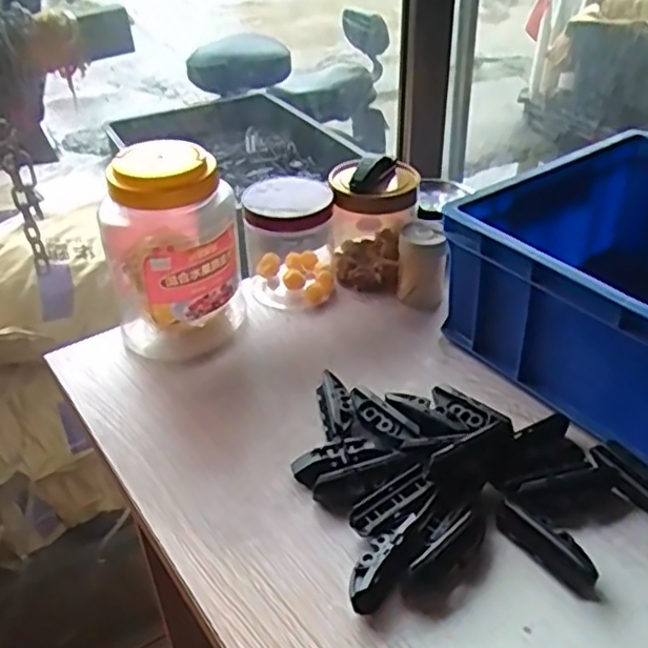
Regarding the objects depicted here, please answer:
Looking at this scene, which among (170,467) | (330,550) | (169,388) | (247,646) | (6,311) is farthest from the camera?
(6,311)

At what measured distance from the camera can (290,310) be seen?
67.3cm

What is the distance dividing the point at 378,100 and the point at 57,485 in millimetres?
1483

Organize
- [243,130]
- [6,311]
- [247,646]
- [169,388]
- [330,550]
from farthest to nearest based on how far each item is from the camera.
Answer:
1. [243,130]
2. [6,311]
3. [169,388]
4. [330,550]
5. [247,646]

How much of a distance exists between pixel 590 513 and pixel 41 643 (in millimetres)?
1025

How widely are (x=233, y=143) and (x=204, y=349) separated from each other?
1.180m

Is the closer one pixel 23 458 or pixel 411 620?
pixel 411 620

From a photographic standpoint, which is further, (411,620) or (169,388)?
(169,388)

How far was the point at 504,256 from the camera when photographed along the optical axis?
519 mm

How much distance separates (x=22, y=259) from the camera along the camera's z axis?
1046mm

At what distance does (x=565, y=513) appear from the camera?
44.9 centimetres

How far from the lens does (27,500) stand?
119.4 cm

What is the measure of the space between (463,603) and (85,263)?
0.879 meters

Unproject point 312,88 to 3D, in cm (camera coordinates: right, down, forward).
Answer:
(-3.3, -70.1, 205.1)

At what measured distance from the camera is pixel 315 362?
596 millimetres

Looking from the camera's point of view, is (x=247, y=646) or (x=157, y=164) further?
(x=157, y=164)

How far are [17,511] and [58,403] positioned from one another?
21.9 centimetres

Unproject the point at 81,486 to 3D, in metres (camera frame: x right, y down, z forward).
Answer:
(-0.436, 0.292, 1.235)

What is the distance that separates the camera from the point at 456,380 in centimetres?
57.9

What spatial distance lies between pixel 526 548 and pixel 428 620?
8.1cm

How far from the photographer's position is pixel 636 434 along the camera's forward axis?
48.6 centimetres

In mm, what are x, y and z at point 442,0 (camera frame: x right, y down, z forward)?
(144, -394, 836)

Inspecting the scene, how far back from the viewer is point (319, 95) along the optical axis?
2.071 m
